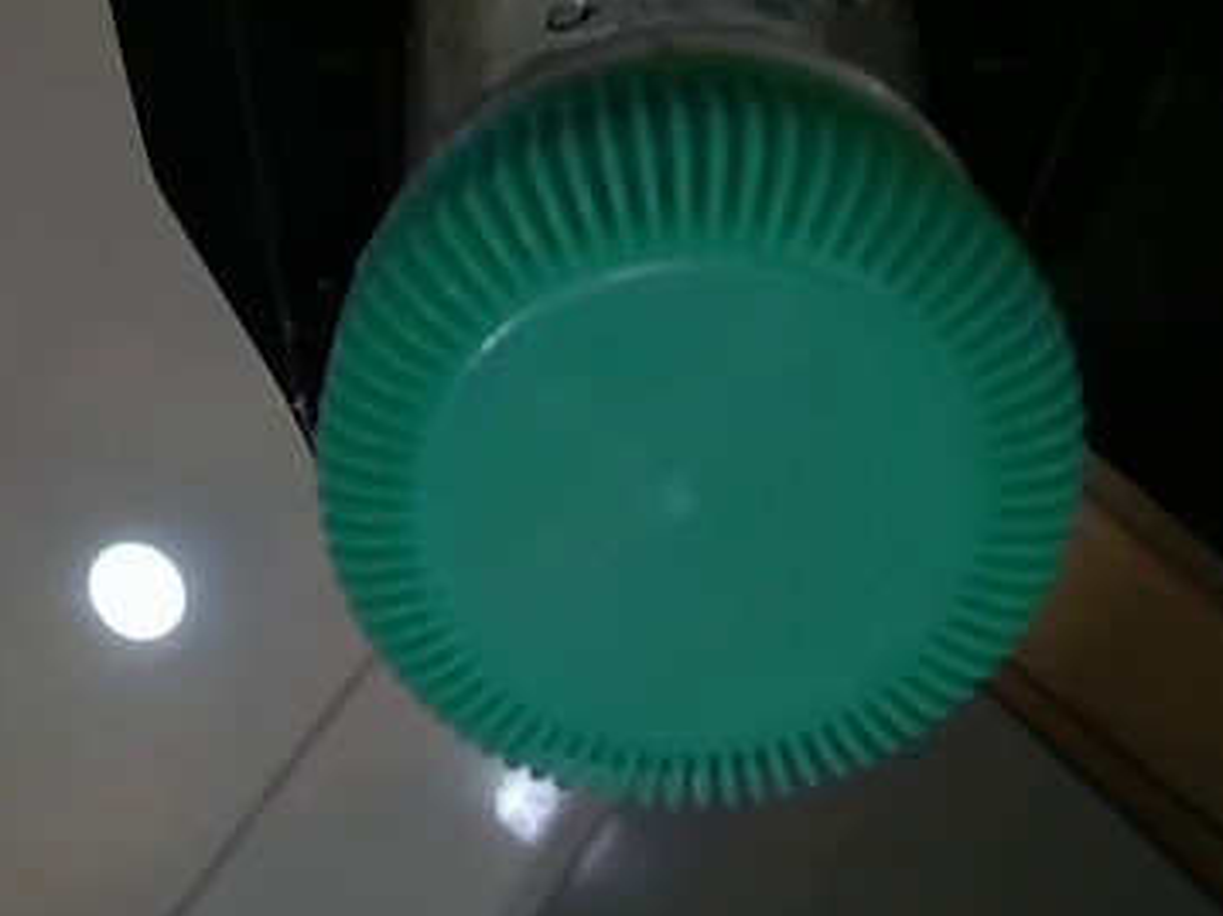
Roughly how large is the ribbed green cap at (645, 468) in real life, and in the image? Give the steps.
True size: about 3.4 cm
Opposite edges: (387, 656), (992, 216)
Size in the image = sqrt((992 - 387)^2 + (656 - 216)^2) = 748 px
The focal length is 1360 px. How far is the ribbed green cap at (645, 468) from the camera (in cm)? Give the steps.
Distance from the camera = focal length * true size / size in the image = 1360 * 3.4 / 748 = 6.2 cm
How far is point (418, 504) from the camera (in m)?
0.06
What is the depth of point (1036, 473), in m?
0.06
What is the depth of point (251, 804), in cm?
71.9
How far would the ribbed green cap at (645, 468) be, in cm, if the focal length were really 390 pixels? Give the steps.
Distance from the camera = focal length * true size / size in the image = 390 * 3.4 / 748 = 1.8 cm
